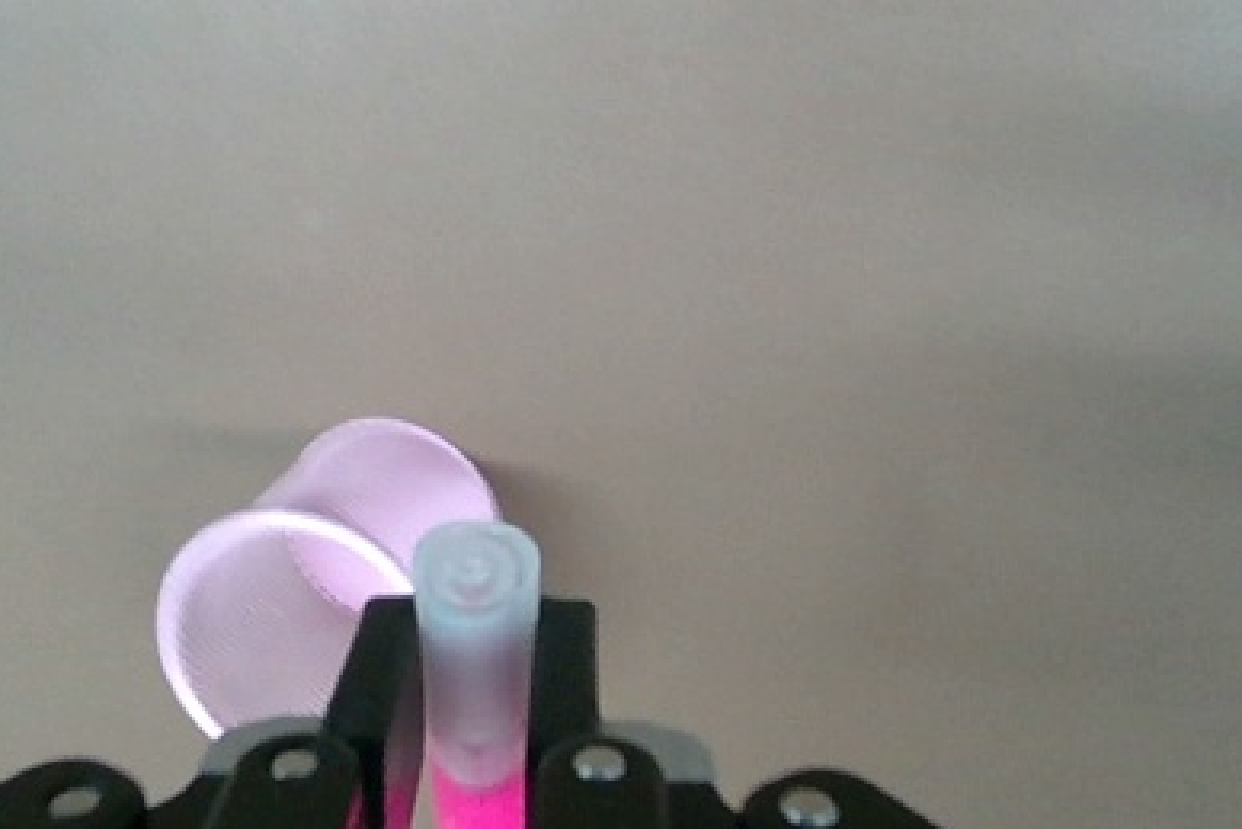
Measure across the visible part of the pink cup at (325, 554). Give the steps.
Physical size ≈ 12.3 cm
Opposite edges: (182, 698), (443, 438)
Size in pixels = sqrt((443 - 182)^2 + (698 - 438)^2) = 368 px
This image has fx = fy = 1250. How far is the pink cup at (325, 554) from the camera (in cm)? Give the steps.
Distance = focal length * physical size / size in pixels = 1250 * 12.3 / 368 = 41.8 cm
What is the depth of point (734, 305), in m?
0.432
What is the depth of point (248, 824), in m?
0.108
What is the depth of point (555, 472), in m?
0.455
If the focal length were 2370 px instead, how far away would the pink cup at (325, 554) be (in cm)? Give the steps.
Distance = focal length * physical size / size in pixels = 2370 * 12.3 / 368 = 79.2 cm
